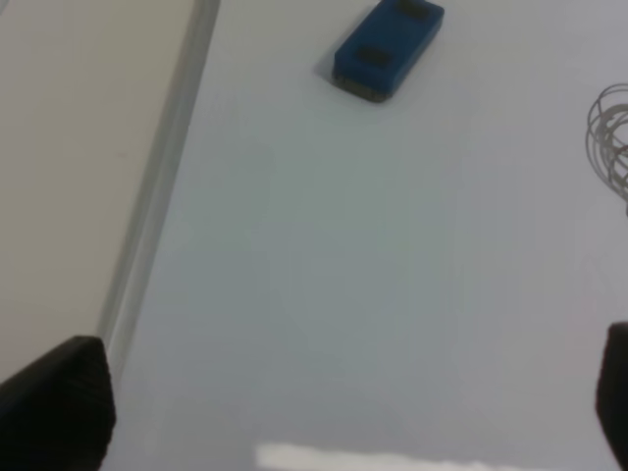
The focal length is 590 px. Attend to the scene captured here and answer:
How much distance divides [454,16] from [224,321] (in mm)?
345

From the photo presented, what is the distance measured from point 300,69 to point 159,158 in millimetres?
140

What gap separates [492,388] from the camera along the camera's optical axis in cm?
36.7

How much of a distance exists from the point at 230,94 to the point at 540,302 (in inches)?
10.99

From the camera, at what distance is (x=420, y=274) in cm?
40.4

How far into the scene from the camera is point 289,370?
36.2cm

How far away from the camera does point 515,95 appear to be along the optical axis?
1.596 ft

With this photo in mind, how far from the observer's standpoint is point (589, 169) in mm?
455

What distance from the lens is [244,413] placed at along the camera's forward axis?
350mm

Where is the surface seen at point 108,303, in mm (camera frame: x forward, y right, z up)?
(384, -135, -41)

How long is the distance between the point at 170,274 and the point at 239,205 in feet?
0.23

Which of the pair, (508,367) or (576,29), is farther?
(576,29)

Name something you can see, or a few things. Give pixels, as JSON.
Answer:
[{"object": "coiled wire", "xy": [610, 137]}, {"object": "eraser", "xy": [388, 50]}]

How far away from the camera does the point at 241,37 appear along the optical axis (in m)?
0.51

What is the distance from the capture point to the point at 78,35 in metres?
0.50

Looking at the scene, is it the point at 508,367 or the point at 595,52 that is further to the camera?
the point at 595,52

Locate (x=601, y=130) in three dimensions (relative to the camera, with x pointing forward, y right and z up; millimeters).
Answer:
(477, 223, 86)
